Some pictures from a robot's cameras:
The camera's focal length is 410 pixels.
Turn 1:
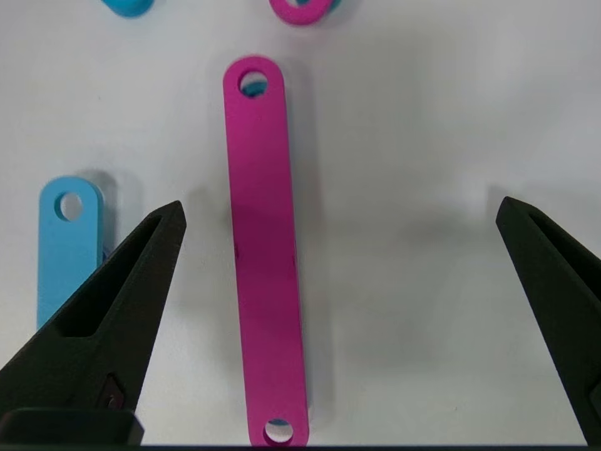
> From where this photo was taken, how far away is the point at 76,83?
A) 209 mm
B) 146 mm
B
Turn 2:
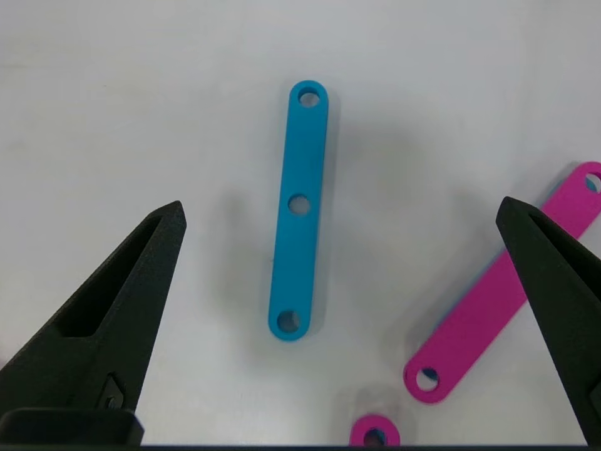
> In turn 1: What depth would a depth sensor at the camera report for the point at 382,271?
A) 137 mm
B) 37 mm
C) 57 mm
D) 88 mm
A
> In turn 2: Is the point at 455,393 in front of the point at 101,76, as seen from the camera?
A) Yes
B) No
A
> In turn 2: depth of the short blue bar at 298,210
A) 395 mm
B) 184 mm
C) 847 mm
B
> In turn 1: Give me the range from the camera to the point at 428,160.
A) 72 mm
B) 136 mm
B
